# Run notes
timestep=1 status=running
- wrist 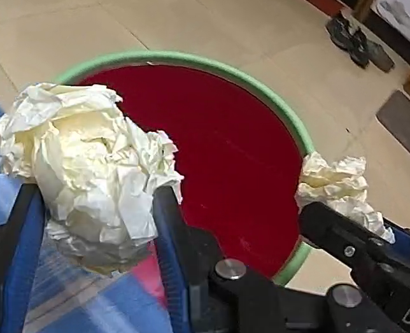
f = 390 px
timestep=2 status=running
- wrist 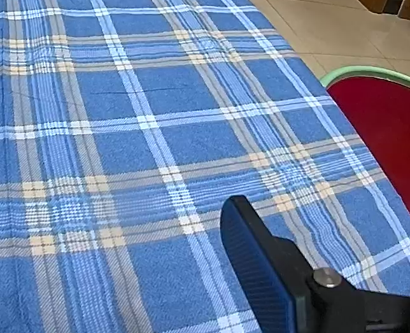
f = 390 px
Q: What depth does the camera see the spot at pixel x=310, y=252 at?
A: About 24.1cm.
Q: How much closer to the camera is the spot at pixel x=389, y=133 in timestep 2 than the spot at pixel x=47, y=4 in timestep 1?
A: 71.8cm.
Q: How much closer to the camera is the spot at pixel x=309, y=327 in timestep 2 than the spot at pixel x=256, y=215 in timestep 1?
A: 31.6cm.
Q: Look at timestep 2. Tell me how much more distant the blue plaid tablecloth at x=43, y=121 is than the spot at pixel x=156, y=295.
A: About 4.9cm.
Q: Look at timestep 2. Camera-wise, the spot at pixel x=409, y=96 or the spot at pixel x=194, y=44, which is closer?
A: The spot at pixel x=194, y=44.
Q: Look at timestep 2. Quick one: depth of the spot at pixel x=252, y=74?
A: About 34.0cm.
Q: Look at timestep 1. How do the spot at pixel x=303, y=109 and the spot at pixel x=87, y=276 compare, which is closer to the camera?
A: The spot at pixel x=87, y=276.
